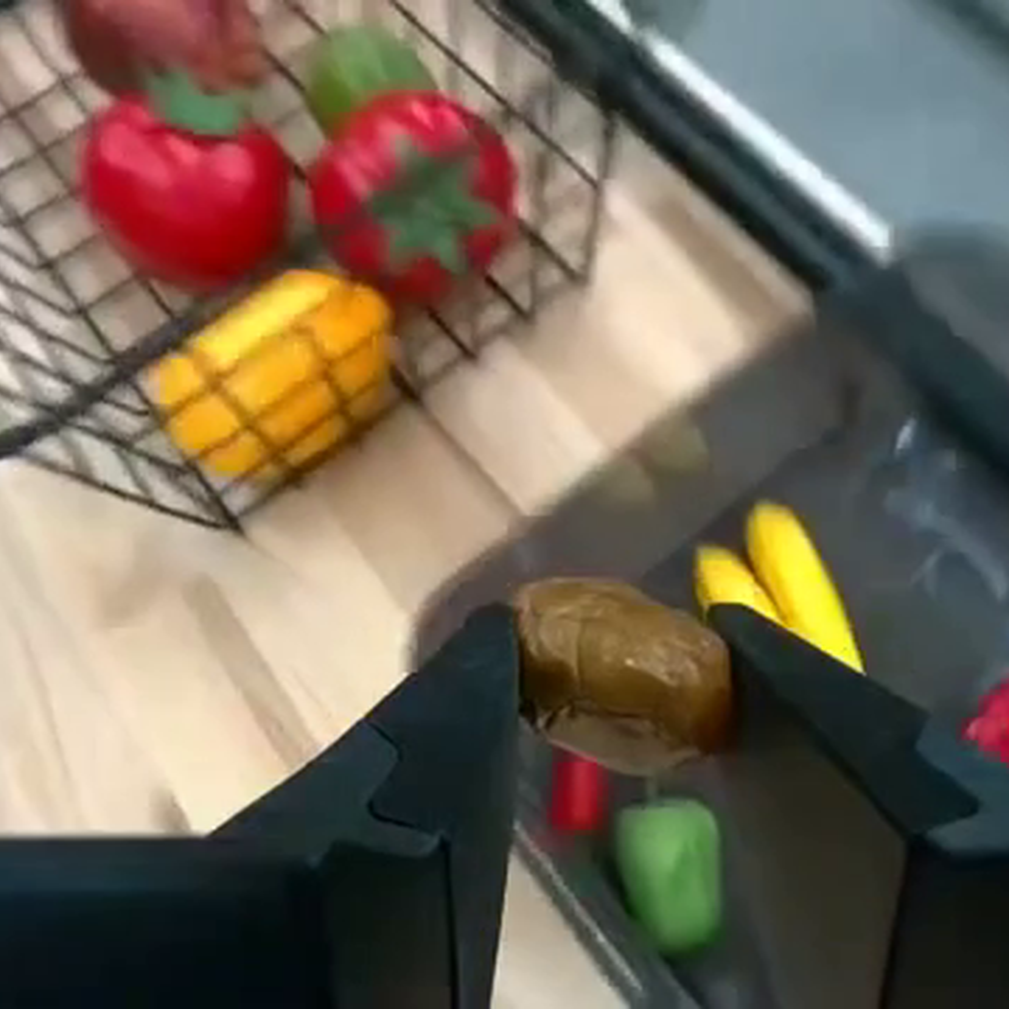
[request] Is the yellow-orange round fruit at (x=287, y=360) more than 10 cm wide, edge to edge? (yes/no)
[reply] No.
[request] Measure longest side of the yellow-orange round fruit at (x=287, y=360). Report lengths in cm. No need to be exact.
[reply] 8 cm.
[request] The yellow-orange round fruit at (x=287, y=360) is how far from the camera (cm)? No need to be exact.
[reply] 28 cm.
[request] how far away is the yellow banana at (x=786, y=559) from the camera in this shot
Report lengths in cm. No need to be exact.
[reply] 27 cm.
